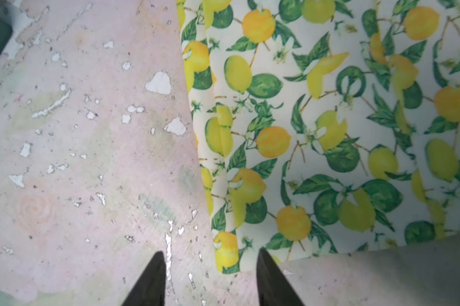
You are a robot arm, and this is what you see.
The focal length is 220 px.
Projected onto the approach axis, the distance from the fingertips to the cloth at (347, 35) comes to 10.6 cm.
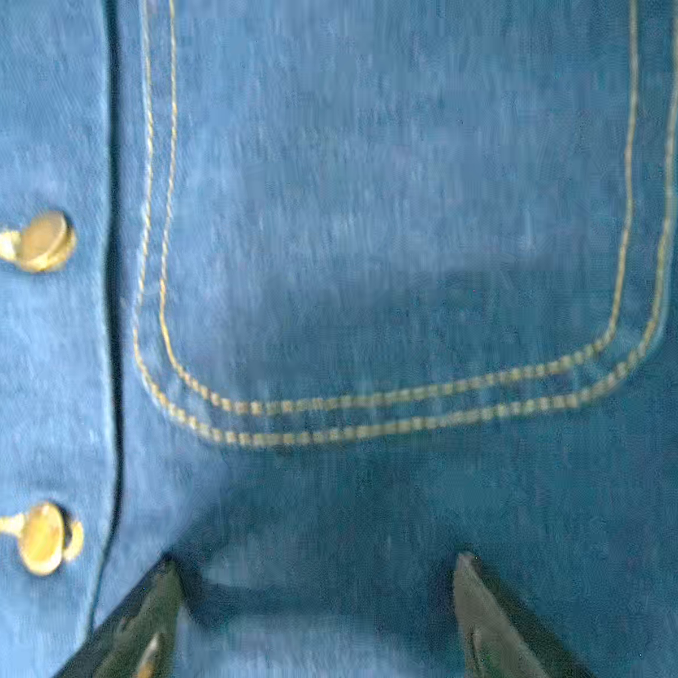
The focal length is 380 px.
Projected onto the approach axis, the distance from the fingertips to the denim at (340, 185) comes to 3.8 cm.
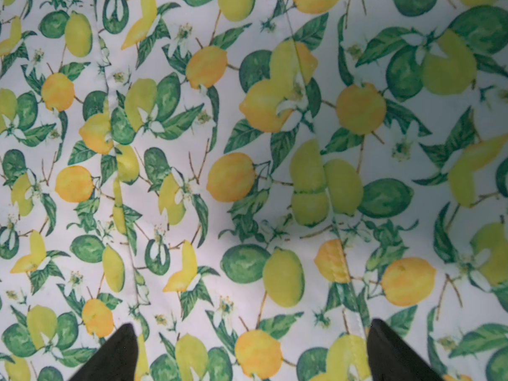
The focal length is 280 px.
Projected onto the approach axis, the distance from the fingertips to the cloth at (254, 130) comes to 8.7 cm.
